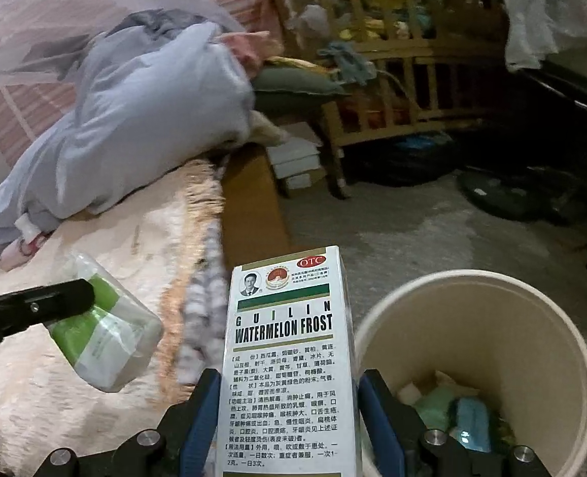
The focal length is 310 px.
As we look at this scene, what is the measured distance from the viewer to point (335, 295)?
11.2 centimetres

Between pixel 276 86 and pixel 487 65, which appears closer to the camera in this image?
pixel 276 86

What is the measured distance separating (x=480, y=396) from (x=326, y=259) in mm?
432

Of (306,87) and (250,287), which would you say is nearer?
(250,287)

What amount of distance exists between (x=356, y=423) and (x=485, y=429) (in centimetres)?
38.4

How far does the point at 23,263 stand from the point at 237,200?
607mm

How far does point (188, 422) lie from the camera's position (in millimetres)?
73

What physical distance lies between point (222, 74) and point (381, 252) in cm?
66.5

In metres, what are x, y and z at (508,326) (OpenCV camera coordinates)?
(0.262, 0.092, 0.302)

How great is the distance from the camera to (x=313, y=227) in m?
1.03

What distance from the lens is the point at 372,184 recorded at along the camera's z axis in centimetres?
115.6

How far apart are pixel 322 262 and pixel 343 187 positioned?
1024 millimetres

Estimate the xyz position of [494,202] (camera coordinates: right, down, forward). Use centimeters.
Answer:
(66.5, -15.1, 88.5)

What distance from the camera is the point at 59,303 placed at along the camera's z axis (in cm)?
12.2

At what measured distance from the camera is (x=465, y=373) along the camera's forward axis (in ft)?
1.26

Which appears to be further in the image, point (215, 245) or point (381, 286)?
point (381, 286)

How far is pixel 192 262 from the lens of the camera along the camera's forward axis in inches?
10.47

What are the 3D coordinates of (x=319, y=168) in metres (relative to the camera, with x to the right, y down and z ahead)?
(0.098, -0.262, 1.147)

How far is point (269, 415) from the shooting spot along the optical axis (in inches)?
3.44

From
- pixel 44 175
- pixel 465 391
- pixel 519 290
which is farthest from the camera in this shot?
pixel 44 175

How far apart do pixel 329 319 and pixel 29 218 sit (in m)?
0.74

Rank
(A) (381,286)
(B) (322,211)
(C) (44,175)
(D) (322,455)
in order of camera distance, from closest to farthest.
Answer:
(D) (322,455), (C) (44,175), (A) (381,286), (B) (322,211)

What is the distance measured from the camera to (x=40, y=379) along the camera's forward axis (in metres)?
0.24
